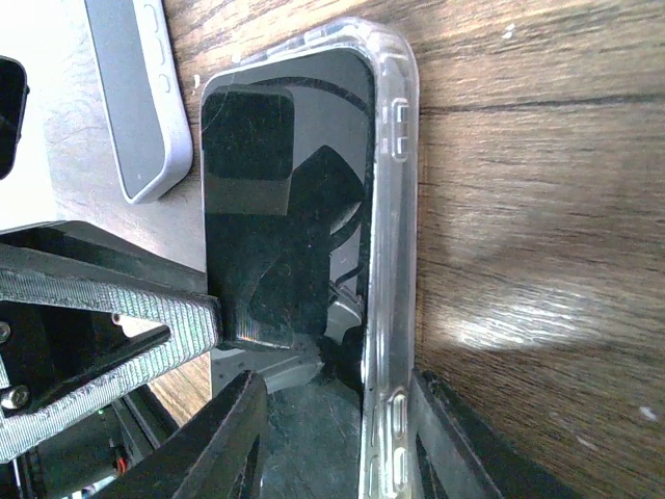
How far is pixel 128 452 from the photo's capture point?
0.34 m

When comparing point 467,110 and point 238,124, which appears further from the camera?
point 238,124

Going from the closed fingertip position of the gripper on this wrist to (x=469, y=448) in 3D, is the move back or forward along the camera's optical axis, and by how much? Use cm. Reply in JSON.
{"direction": "back", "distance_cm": 3.5}

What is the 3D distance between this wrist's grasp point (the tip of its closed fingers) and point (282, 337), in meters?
0.02

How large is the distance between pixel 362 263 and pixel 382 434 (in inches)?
1.52

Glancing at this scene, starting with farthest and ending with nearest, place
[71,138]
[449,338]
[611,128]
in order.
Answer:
[71,138], [449,338], [611,128]

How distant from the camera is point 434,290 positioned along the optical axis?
3.55 inches

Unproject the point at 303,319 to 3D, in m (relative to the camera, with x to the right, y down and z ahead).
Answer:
(-0.006, 0.017, 0.099)

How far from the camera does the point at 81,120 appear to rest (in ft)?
1.08

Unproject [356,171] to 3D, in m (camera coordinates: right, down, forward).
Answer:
(0.005, -0.016, 0.083)

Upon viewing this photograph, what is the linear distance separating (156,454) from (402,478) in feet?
0.19

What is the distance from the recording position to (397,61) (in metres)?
0.08

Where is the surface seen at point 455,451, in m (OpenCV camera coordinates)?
(0.019, 0.031, 0.063)

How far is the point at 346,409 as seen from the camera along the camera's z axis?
93 mm

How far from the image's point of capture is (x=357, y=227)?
0.09 meters

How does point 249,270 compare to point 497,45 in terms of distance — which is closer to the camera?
point 497,45

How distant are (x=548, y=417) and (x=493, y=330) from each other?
18 millimetres

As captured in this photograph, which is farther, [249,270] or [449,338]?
[249,270]

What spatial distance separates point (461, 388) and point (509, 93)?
0.199ft

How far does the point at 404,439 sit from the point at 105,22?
229 millimetres

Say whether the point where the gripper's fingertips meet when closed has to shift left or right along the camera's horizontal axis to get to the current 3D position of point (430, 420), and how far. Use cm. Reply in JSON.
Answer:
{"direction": "right", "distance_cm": 1.7}

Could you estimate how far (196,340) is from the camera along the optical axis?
0.13 meters

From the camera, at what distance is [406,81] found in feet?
0.26

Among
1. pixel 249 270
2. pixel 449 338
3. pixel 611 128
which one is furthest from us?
pixel 249 270

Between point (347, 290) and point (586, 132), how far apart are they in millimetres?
52

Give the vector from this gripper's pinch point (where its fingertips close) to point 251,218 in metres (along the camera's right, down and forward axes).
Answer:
(-0.022, -0.043, 0.012)

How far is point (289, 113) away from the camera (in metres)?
0.09
